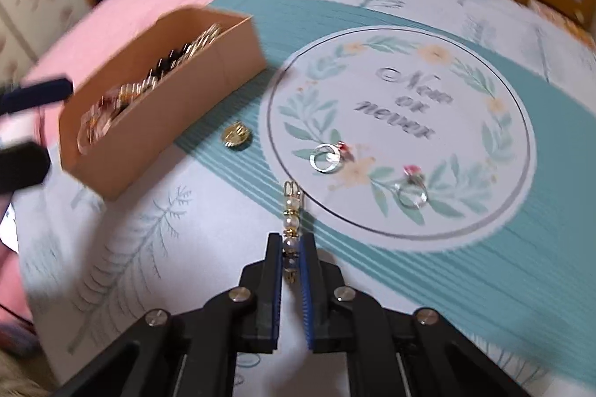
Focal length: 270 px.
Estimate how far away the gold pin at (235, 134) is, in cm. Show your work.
Real size ≈ 1.9 cm
Endpoints: (223, 142), (248, 127)
Size in pixels = √((248 - 223)² + (142 - 127)²) = 29 px
Depth = focal length × real size / size in pixels = 270 × 1.9 / 29 = 17.7 cm
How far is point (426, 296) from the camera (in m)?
0.11
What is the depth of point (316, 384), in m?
0.10
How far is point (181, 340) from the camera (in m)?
0.06
